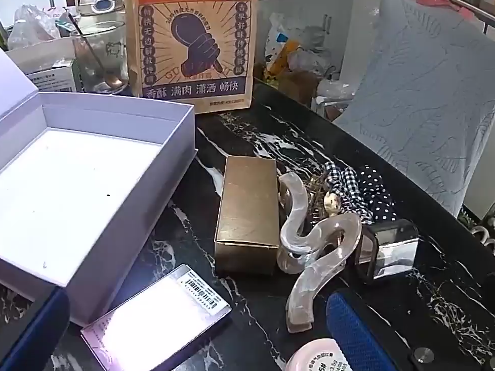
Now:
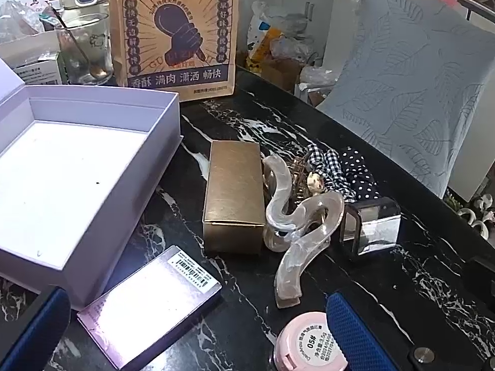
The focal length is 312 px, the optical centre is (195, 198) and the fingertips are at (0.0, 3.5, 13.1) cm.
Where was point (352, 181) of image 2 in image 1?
[369, 201]
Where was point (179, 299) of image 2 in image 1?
[189, 319]
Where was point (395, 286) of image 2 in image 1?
[409, 311]
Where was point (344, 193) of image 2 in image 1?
[361, 214]
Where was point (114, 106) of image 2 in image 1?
[128, 116]
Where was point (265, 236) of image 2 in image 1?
[279, 258]
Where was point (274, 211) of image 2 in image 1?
[288, 232]
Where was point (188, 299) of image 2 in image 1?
[197, 320]
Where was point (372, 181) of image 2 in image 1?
[389, 202]
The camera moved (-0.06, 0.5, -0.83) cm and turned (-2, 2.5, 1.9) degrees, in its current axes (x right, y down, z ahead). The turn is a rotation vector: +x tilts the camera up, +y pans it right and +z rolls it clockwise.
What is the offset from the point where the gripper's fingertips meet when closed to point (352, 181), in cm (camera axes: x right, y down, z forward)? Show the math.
Same point in image 1: (369, 201)
Lens distortion: too large to triangulate
Depth by eye: about 27.1 cm
Right of the camera: about 15.0 cm
Down from the camera: about -1.6 cm
Offset = (right, down, depth) - fingertips = (15.0, -1.6, 27.1) - (0.0, 3.5, 13.1) = (15.0, -5.1, 14.0) cm
Is that point where the fingertips would close? no
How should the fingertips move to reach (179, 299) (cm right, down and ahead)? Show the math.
Same point in image 1: (189, 319)
Lens distortion: small
Without the rotation = (189, 319) rotated by (2, -2.5, -1.9) degrees = (179, 307)
Parallax in y = 307 - 299 = 8 px, too small to triangulate
Depth by eye: about 19.7 cm
Right of the camera: about -1.1 cm
Down from the camera: about 6.6 cm
Offset = (right, down, depth) - fingertips = (-1.1, 6.6, 19.7) - (0.0, 3.5, 13.1) = (-1.1, 3.1, 6.6) cm
Is that point where the fingertips would close? no
